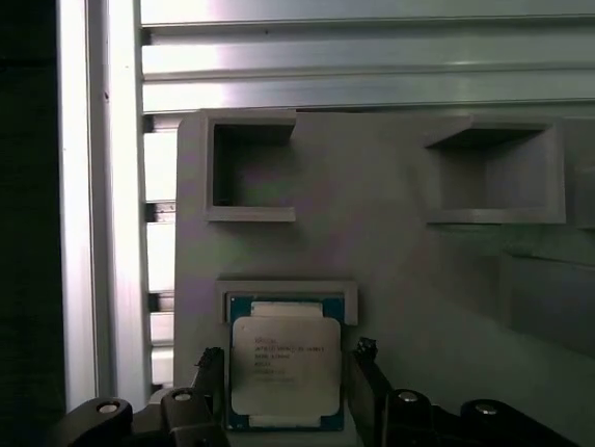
### Could you tell me the width of the grey holder block seen at (502, 168) in centimeters? Roughly is fine.
5

